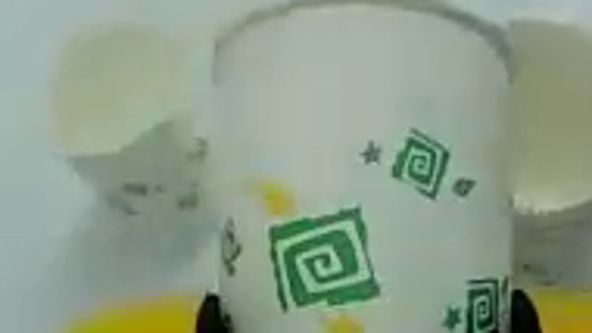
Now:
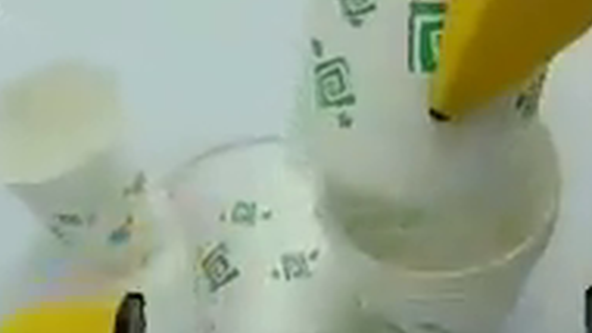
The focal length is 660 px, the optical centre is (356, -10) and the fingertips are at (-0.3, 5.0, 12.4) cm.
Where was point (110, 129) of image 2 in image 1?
[178, 90]
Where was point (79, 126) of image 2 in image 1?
[144, 89]
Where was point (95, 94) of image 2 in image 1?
[156, 56]
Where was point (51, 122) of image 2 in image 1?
[113, 88]
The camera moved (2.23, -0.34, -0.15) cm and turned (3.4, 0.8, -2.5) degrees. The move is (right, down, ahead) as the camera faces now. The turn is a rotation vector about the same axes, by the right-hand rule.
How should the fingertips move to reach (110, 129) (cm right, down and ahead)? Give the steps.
Match in image 1: (178, 90)
Lens distortion: too large to triangulate
Estimated depth ≈ 24.5 cm
Right of the camera ≈ -9.8 cm
Down from the camera ≈ 5.5 cm
Offset = (right, down, depth) - fingertips = (-9.8, 5.5, 24.5) - (-0.3, 5.0, 12.4) = (-9.5, 0.5, 12.1) cm
Between the fingers? no
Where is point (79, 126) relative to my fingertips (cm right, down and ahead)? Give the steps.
Match in image 1: (144, 89)
Lens distortion: too large to triangulate
Estimated depth ≈ 24.7 cm
Right of the camera ≈ -11.2 cm
Down from the camera ≈ 5.5 cm
Offset = (right, down, depth) - fingertips = (-11.2, 5.5, 24.7) - (-0.3, 5.0, 12.4) = (-10.9, 0.5, 12.3) cm
Between the fingers? no
